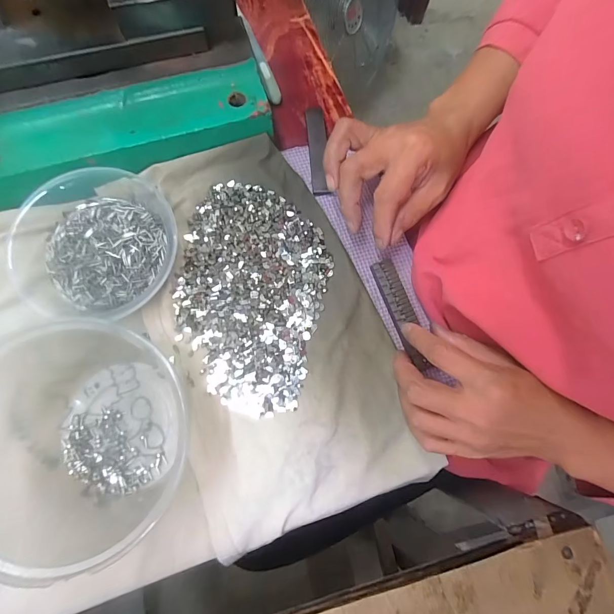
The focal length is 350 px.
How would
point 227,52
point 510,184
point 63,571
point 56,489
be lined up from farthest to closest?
point 227,52
point 56,489
point 510,184
point 63,571

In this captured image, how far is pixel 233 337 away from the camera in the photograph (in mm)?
278

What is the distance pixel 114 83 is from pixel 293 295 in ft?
0.722

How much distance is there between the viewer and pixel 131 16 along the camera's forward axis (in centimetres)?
24.8

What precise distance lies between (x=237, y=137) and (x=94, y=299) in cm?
18.0

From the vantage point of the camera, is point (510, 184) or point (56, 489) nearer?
point (510, 184)

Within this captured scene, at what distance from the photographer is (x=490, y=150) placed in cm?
23.4

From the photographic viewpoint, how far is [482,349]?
260mm

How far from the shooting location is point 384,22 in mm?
1157

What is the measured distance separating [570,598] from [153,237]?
0.392m

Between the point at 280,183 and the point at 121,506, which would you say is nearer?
the point at 121,506

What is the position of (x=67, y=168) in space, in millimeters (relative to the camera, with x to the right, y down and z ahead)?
(-189, -110, 274)

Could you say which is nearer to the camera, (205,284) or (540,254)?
(540,254)

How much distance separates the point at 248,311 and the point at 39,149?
0.204m

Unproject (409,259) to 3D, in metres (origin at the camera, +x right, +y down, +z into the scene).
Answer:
(0.093, -0.044, 0.315)

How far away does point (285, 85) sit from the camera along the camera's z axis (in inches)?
14.44

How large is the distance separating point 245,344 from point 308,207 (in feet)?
0.455

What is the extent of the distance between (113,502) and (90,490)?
20 millimetres

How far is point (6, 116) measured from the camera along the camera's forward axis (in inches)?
10.50

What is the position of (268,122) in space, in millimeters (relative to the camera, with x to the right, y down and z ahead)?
(-33, -160, 299)

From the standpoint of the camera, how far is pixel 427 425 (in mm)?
240

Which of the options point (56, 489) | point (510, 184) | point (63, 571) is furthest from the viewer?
point (56, 489)

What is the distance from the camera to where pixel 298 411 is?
27.4 cm
